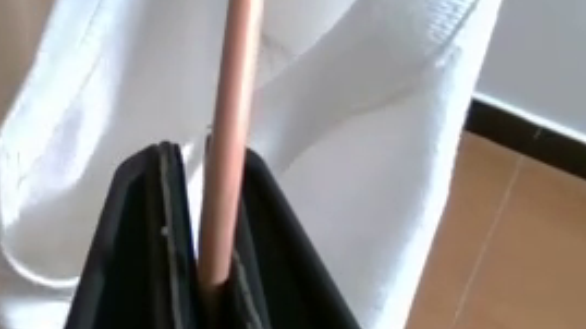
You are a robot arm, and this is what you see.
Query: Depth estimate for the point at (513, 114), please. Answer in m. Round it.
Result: 1.61 metres
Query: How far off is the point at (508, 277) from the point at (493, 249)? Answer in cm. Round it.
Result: 6 centimetres
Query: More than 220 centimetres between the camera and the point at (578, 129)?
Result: no
